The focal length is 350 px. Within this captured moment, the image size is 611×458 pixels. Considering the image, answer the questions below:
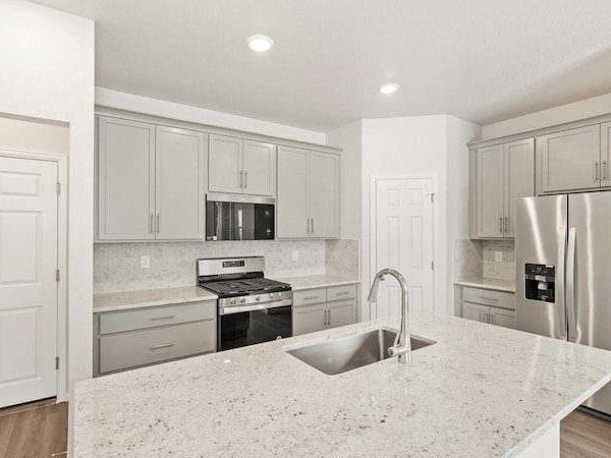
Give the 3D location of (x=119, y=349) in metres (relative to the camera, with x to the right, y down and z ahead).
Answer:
(-1.36, 0.88, 2.54)

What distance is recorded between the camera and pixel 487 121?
406 cm

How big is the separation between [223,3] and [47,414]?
313cm

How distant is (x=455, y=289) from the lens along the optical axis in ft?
12.5

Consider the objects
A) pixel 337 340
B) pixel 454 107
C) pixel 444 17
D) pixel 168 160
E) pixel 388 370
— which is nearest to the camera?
pixel 388 370

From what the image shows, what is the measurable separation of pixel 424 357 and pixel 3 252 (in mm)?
3075

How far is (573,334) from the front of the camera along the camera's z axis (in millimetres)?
2759

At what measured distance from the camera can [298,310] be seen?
138 inches

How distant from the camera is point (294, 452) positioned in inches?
34.4

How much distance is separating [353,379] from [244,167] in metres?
2.59

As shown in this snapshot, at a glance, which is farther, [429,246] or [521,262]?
[429,246]

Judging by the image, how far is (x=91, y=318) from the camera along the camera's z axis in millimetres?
2121

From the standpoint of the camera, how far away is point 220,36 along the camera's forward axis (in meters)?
2.29

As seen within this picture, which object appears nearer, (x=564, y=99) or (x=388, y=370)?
(x=388, y=370)

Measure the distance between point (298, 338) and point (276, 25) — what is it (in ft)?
6.09

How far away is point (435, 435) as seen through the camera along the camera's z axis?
967 millimetres

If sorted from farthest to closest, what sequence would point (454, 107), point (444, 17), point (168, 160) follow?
point (454, 107) → point (168, 160) → point (444, 17)

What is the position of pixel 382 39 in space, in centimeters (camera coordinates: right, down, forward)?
(50, -124, 234)

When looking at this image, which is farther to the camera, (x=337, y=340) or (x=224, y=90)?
(x=224, y=90)

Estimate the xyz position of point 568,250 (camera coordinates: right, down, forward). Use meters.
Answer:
(2.03, 0.17, 2.78)

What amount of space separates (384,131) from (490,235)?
1591mm

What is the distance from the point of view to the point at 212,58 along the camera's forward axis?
2.58 metres

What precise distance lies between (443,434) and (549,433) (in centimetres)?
82
